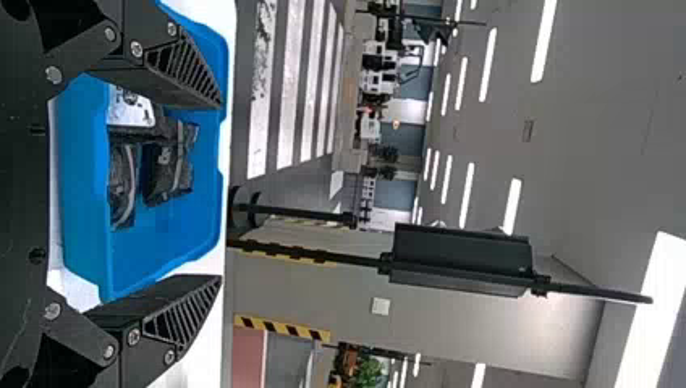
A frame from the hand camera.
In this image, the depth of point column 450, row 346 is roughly 103.8 in.
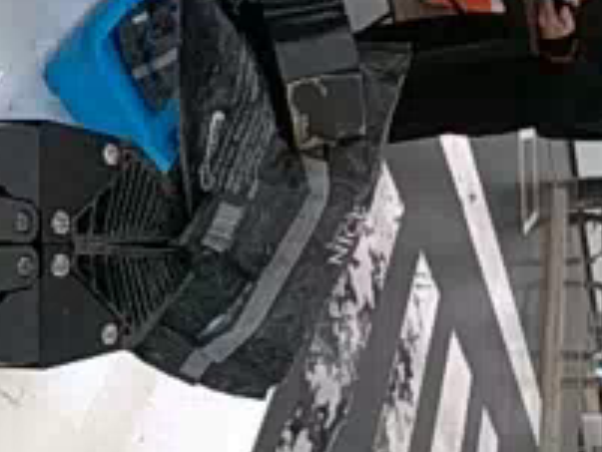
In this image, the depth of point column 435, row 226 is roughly 148.8 in.
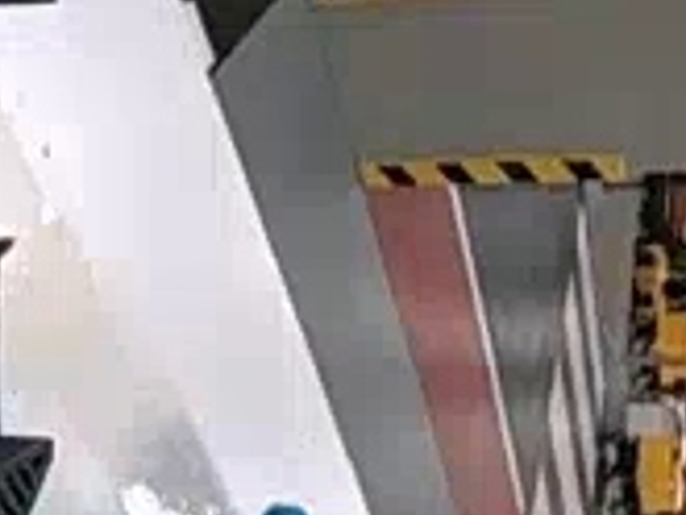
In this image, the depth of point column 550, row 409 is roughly 235.8 in.
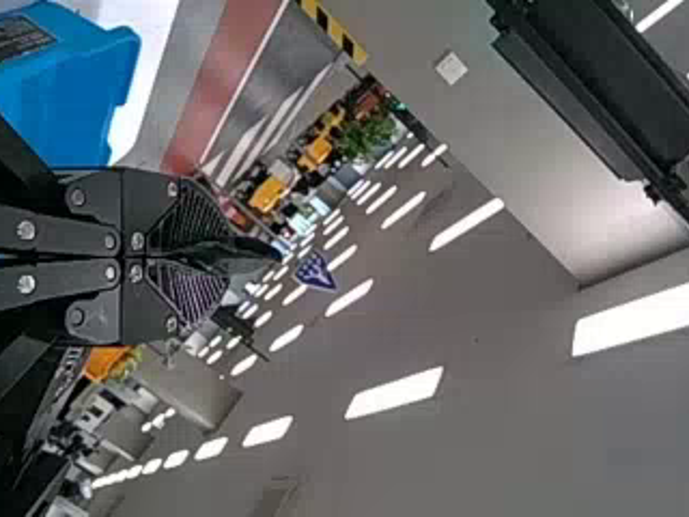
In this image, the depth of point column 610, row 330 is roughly 92.2 in.
